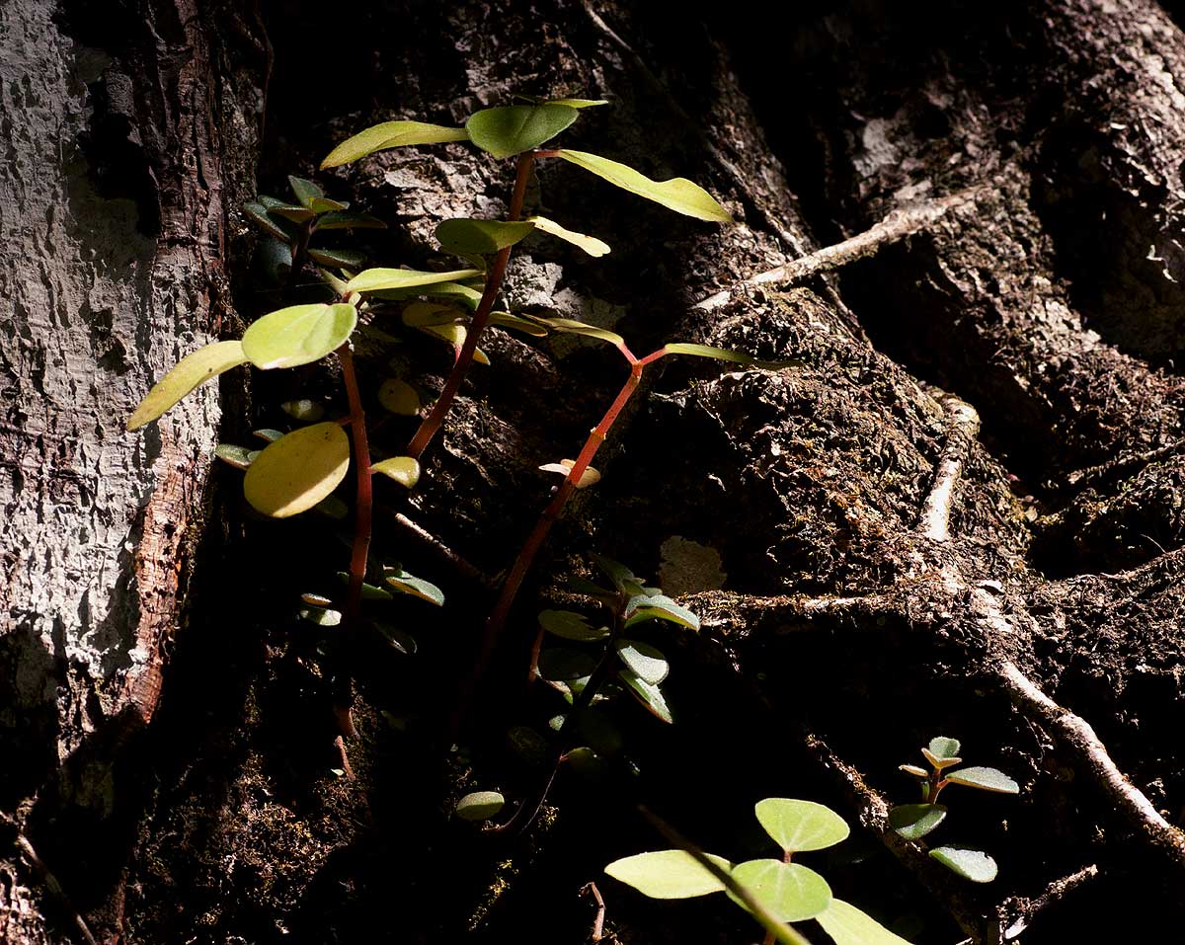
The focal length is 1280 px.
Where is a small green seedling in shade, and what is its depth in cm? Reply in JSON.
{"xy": [937, 813], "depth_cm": 27.2}
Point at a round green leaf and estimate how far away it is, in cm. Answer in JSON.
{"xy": [653, 189], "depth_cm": 26.7}
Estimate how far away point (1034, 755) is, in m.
0.288
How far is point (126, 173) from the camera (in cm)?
30.0
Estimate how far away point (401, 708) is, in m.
0.320
